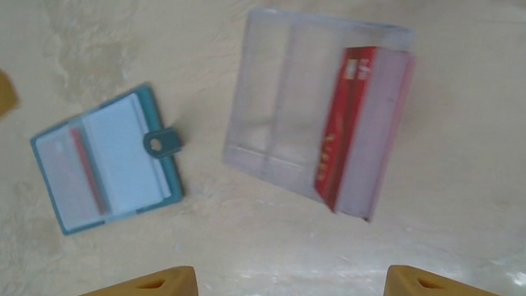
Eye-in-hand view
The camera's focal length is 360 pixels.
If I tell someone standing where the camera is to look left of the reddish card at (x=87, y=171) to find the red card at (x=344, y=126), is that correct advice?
no
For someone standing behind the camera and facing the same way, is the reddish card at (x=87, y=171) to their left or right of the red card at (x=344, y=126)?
left
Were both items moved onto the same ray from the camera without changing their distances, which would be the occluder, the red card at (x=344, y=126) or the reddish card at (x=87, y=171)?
the red card
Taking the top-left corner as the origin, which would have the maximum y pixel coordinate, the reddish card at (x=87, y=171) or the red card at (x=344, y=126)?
the reddish card
